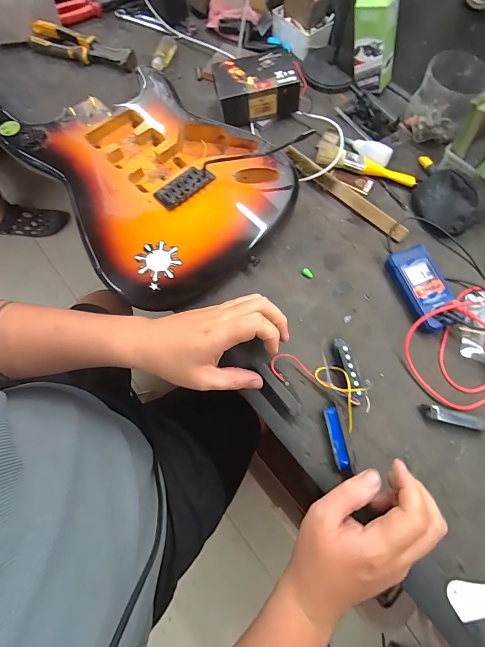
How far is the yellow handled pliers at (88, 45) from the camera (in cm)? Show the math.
Edges: (30, 34), (136, 63)
Physical size across the view ~ 21.0 cm
Apparent size = sqrt((136 - 30)**2 + (63 - 34)**2) = 110 px
Focal length ~ 320 px
Depth = focal length * physical size / apparent size = 320 * 21.0 / 110 = 61.1 cm
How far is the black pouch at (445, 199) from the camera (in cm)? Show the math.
Edges: (410, 201), (484, 201)
Physical size across the view ~ 11.8 cm
Apparent size = 484 - 410 = 74 px
Depth = focal length * physical size / apparent size = 320 * 11.8 / 74 = 51.0 cm
